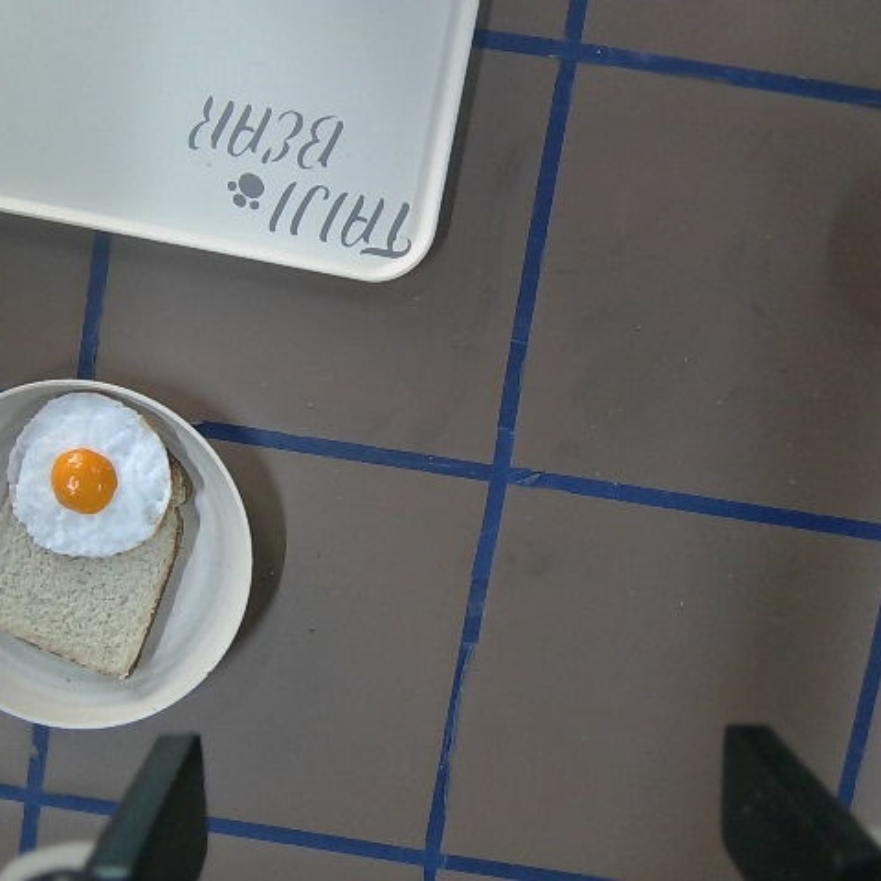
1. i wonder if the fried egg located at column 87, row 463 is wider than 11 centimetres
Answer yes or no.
no
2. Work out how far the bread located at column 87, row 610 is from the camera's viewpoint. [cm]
48.6
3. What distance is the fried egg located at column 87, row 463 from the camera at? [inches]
18.3
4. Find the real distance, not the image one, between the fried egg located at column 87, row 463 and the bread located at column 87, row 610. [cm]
8.7
